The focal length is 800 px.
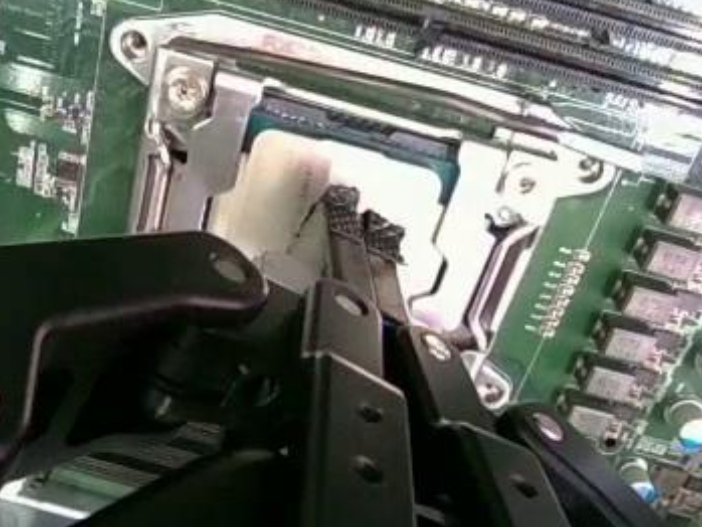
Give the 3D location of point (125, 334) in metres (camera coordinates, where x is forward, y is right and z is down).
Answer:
(0.094, -0.027, 0.009)

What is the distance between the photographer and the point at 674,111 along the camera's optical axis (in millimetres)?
160

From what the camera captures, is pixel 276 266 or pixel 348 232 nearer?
pixel 276 266

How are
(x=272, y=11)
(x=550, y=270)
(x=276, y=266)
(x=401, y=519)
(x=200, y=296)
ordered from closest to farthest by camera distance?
1. (x=401, y=519)
2. (x=200, y=296)
3. (x=276, y=266)
4. (x=272, y=11)
5. (x=550, y=270)

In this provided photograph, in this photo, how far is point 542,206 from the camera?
0.539 feet

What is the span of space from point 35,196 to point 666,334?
14.2 cm

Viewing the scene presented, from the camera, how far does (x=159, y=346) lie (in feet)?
0.339

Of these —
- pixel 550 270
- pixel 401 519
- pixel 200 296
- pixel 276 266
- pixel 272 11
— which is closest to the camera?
pixel 401 519

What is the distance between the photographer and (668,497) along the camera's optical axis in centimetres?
19.9

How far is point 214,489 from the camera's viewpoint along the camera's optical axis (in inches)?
3.14

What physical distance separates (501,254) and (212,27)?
74mm

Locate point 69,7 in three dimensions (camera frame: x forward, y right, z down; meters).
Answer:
(0.155, -0.055, -0.050)

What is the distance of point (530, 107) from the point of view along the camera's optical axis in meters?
0.159

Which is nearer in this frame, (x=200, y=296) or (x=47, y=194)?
(x=200, y=296)

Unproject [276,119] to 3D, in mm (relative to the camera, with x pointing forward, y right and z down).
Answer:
(157, -15, -28)

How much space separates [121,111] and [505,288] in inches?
3.48

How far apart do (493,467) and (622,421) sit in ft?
0.353

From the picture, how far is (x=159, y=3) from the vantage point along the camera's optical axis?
0.154 m

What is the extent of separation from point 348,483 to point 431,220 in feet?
0.304

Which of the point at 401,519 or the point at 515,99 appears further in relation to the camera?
the point at 515,99

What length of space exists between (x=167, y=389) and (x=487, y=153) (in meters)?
0.083

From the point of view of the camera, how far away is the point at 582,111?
0.160 metres

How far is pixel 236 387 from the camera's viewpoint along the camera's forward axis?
109 mm
